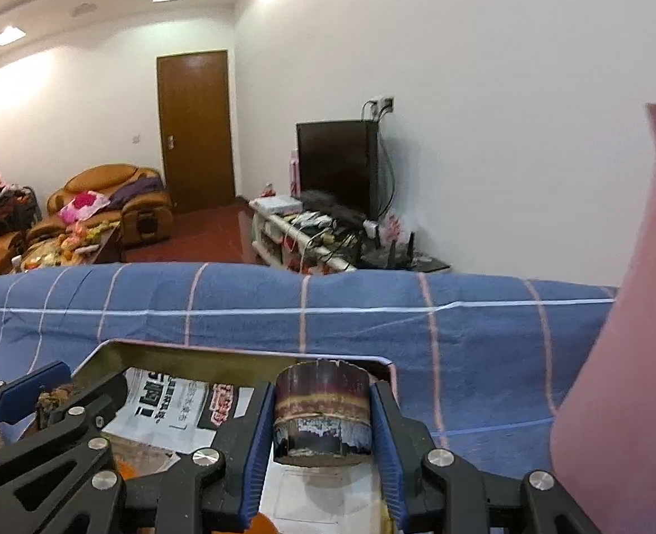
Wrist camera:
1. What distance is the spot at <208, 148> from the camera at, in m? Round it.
Roughly 4.01m from the viewpoint.
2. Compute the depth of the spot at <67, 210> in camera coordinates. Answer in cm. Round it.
Maybe 268cm.
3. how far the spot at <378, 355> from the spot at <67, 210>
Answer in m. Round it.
Straight line: 3.64m.
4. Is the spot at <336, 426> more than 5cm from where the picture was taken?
Yes.
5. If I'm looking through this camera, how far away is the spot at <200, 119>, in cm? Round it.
383cm.
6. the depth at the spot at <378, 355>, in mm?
224mm or so.
